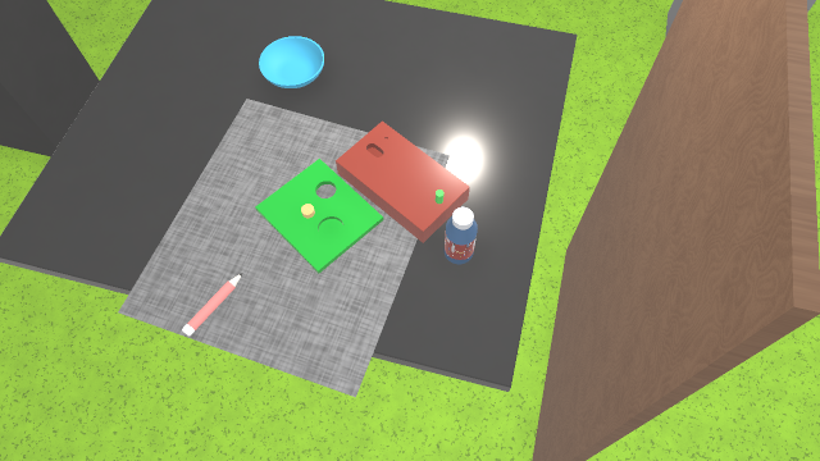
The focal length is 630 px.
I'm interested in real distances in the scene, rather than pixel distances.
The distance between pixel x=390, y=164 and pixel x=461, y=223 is 197 millimetres.
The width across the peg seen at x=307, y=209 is 20 millimetres.
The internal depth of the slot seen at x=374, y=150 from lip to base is 12 millimetres.
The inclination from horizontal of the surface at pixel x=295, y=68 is 0 deg.
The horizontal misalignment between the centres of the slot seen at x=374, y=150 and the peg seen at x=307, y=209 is 147 millimetres.
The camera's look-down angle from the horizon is 62 deg.
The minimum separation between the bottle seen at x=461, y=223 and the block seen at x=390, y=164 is 27 millimetres.
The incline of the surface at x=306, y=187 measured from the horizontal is 0 deg.
